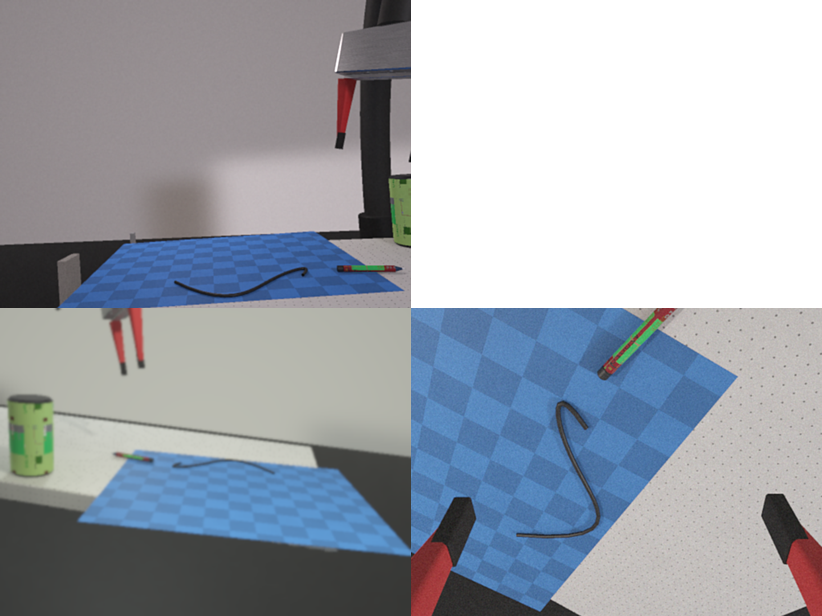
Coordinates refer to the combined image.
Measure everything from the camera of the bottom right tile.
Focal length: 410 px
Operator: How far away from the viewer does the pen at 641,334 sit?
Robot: By my estimate, the pen at 641,334 is 27.2cm from the camera.
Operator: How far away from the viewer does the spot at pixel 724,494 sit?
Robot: By my estimate, the spot at pixel 724,494 is 35.8cm from the camera.
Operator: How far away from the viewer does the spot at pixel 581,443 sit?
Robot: By my estimate, the spot at pixel 581,443 is 35.5cm from the camera.
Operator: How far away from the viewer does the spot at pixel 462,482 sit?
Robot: By my estimate, the spot at pixel 462,482 is 42.2cm from the camera.
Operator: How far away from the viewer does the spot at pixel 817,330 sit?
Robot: By my estimate, the spot at pixel 817,330 is 25.7cm from the camera.
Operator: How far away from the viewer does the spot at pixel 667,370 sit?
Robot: By my estimate, the spot at pixel 667,370 is 29.5cm from the camera.
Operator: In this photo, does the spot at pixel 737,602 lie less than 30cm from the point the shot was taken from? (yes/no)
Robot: no
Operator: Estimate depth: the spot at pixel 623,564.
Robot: The spot at pixel 623,564 is at a depth of 45.3cm.
